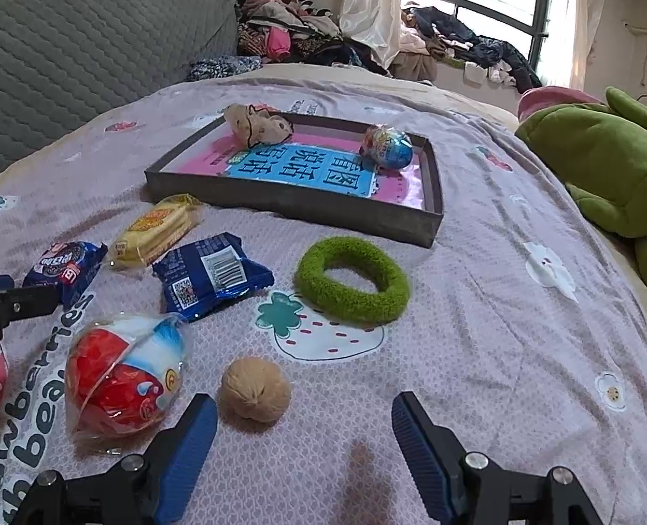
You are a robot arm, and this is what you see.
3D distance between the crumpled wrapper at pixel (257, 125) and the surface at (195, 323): 29.1cm
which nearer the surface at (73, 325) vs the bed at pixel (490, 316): the surface at (73, 325)
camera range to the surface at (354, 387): 15.2cm
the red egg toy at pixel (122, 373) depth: 9.7cm
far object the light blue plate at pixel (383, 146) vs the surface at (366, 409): can't see any light blue plate
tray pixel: (288, 202)
